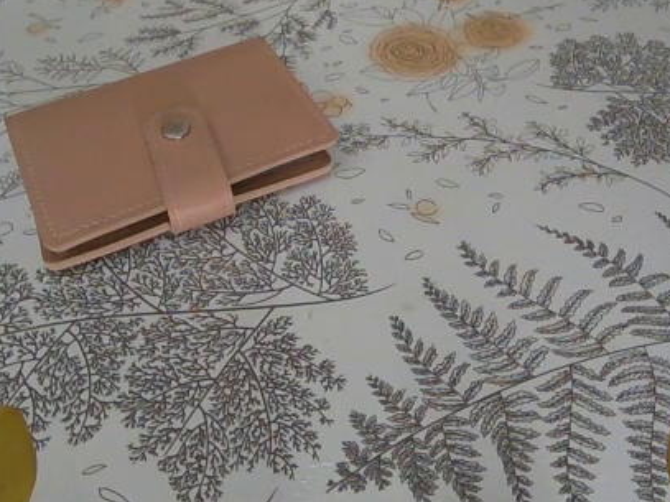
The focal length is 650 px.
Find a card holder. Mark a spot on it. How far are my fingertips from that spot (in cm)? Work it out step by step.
Where the fingertips would meet: at (352, 435), depth ≈ 9.3 cm
Card holder: at (167, 167), depth ≈ 21.3 cm
Ahead = object depth − fingertip depth = 21.3 − 9.3 = 12.0 cm
Right of the fingertips ≈ -6.0 cm
Down from the fingertips ≈ -4.3 cm
Distance = √(ahead² + right² + down²) = √(12.0² + (-6.0)² + (-4.3)²) = 14.1 cm
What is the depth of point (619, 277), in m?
0.207
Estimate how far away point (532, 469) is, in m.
0.167
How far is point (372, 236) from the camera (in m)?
0.220
